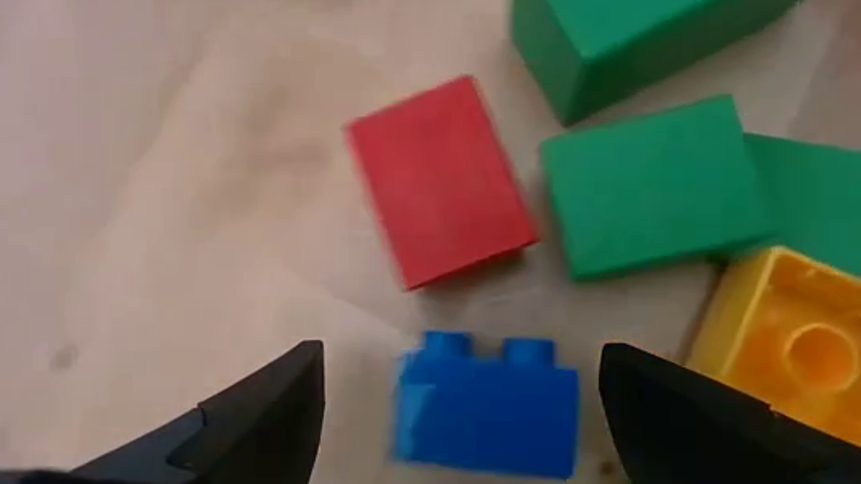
Q1. Scanning this photo from top to bottom, which of the yellow block seen at (808, 352) or the red block seen at (441, 178) do you reach last? Answer in JSON.
A1. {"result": "the yellow block"}

Q2. Would cropping away the right half of this picture keep the yellow block seen at (808, 352) in view? Answer in JSON.
A2. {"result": "no"}

Q3. To centre the yellow block seen at (808, 352) by trimming the frame, which side should I trim, right or left? Answer in JSON.
A3. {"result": "left"}

Q4. Suppose the wrist-camera picture is spun 180 degrees. Of the small blue two-stud block seen at (483, 411) or the red block seen at (441, 178), which ends up closer to the image's bottom? Answer in JSON.
A4. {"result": "the red block"}

